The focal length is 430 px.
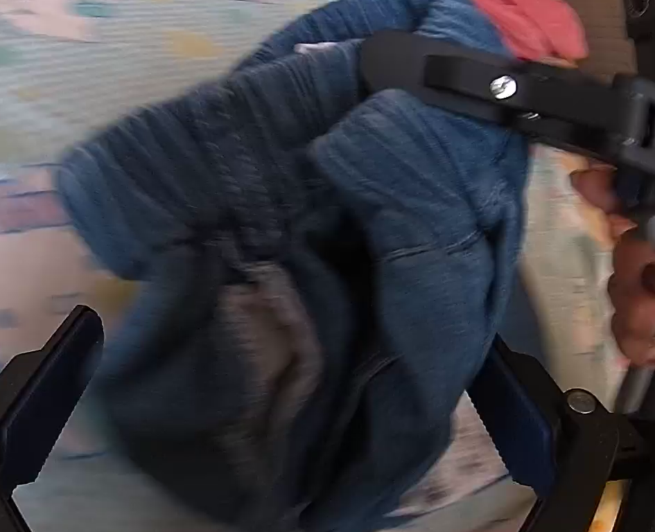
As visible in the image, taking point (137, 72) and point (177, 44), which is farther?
point (177, 44)

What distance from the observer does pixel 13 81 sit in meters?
0.133

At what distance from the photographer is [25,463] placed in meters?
0.061

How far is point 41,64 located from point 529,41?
1242mm

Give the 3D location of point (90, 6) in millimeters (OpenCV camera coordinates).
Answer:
(-131, -142, 179)

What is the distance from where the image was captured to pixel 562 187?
0.602 m

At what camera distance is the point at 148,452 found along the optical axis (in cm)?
11.6

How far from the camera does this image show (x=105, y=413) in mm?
113

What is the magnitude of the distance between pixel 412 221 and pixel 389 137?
1.9 centimetres

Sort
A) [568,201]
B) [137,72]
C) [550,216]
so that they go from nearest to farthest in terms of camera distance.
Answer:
[137,72] → [550,216] → [568,201]

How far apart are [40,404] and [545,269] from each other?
0.431 metres

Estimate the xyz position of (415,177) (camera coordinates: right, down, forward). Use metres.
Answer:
(0.019, -0.018, 0.089)

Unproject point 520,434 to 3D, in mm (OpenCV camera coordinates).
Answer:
(41, 36, 78)

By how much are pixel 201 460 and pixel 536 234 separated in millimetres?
416

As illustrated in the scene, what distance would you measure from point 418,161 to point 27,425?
3.82 inches

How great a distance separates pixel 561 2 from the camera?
967 millimetres

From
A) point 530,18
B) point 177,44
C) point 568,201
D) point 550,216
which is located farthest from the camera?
point 530,18

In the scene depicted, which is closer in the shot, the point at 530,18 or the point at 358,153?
the point at 358,153

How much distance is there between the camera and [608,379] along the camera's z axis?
0.384 meters

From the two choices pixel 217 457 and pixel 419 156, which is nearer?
pixel 419 156

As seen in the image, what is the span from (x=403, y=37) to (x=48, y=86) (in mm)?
151

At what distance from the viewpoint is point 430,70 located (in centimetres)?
9.2

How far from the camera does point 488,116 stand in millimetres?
92
